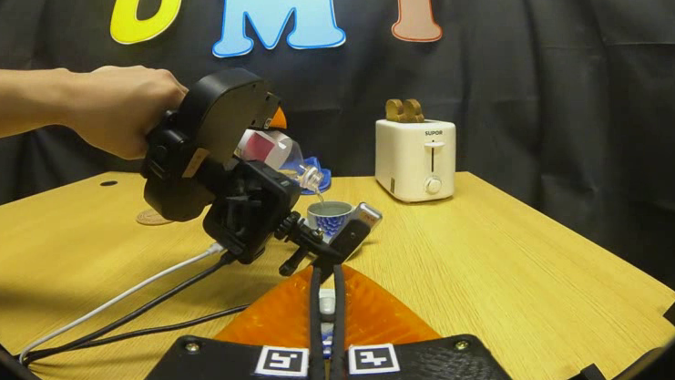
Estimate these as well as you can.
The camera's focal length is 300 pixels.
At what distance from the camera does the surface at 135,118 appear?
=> 149mm
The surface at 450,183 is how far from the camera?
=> 544mm
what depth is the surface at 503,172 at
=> 736mm
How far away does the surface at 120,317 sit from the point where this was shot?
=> 205mm
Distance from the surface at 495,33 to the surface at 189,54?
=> 875mm
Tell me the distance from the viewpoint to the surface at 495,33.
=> 633mm
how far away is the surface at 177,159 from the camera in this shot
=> 154mm
